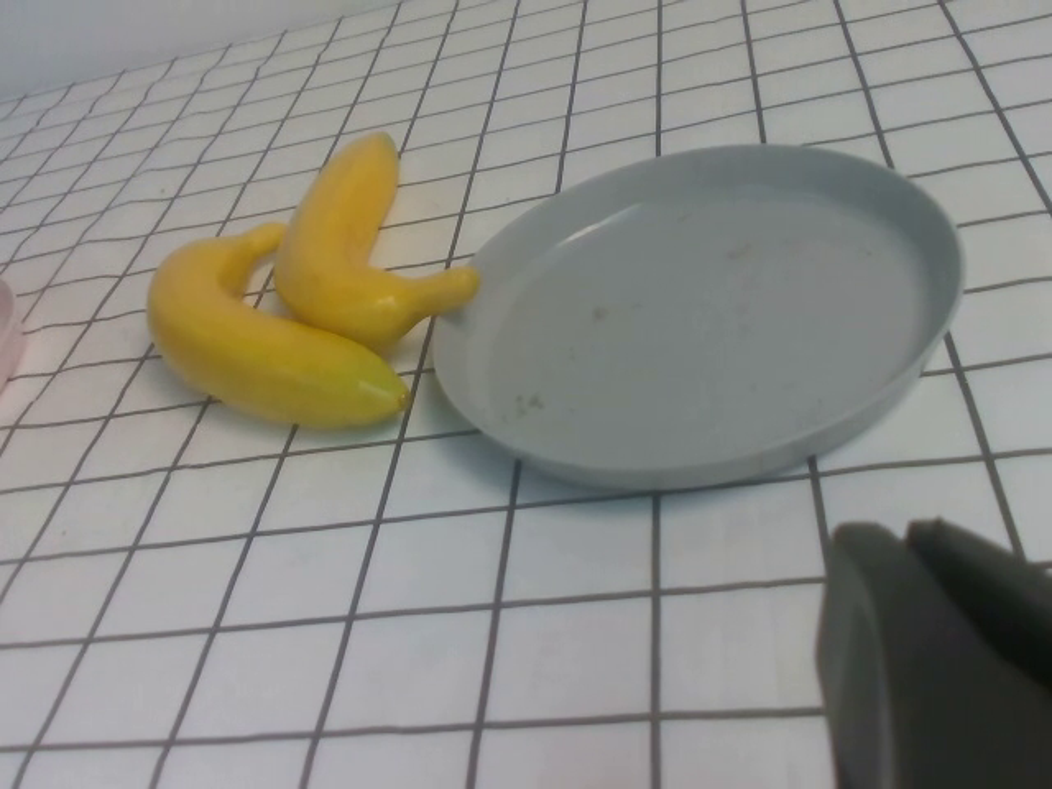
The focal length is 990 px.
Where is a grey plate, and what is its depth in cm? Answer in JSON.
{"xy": [707, 314], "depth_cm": 37.5}
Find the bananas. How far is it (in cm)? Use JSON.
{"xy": [265, 352], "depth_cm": 38.5}
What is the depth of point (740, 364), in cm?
35.0
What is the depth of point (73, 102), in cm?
77.9
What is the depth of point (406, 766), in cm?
27.3
